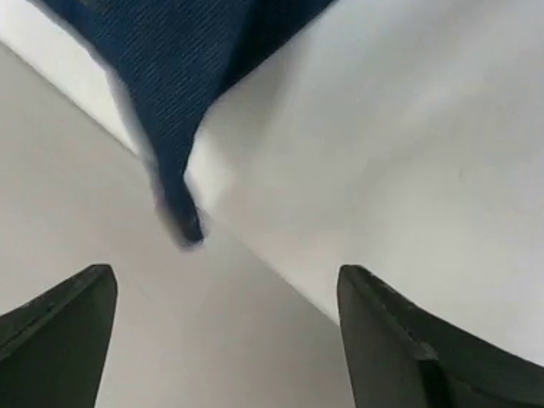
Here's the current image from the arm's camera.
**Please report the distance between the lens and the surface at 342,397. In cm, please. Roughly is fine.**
28 centimetres

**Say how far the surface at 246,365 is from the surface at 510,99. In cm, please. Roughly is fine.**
18 centimetres

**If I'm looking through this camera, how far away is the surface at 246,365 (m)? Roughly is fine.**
0.27 metres

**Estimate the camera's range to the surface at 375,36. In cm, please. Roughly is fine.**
14 centimetres

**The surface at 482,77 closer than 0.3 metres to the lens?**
yes

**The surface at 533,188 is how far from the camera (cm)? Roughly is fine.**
15 centimetres

